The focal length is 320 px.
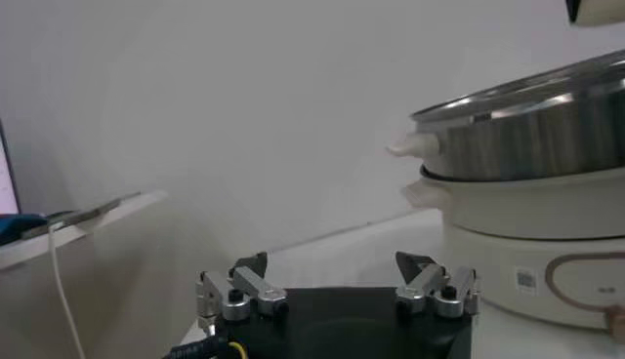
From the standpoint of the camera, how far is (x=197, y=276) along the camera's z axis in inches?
30.14

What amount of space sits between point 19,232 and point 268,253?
0.44 m

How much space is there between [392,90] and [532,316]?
487mm

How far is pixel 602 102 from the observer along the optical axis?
222 millimetres

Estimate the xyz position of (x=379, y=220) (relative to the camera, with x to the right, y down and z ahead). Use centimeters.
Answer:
(14.8, 8.0, 71.5)

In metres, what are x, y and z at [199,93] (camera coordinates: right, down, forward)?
(-0.242, -0.197, 0.689)

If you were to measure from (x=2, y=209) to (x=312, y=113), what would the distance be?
651 millimetres

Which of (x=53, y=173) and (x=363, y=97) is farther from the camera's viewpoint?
(x=53, y=173)

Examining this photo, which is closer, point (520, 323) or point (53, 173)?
point (520, 323)

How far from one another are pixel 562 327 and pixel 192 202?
67.4cm

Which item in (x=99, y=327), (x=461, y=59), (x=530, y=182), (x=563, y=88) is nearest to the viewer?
(x=563, y=88)

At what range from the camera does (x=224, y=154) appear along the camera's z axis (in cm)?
71.0

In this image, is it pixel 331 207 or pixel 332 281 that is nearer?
pixel 332 281

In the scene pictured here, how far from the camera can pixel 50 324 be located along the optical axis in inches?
32.37

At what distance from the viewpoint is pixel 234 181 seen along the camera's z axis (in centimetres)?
71.9

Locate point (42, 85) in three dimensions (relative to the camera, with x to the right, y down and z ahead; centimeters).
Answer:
(-60.0, -22.1, 70.8)

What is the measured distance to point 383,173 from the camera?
69.6 cm

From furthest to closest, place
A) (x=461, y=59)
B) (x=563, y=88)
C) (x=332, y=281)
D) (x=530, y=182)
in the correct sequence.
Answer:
1. (x=461, y=59)
2. (x=332, y=281)
3. (x=530, y=182)
4. (x=563, y=88)

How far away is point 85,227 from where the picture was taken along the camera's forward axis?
39.3 centimetres

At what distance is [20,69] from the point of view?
705 millimetres

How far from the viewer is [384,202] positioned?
2.322 ft

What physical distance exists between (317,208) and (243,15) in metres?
0.43

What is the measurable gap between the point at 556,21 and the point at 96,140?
0.99 meters
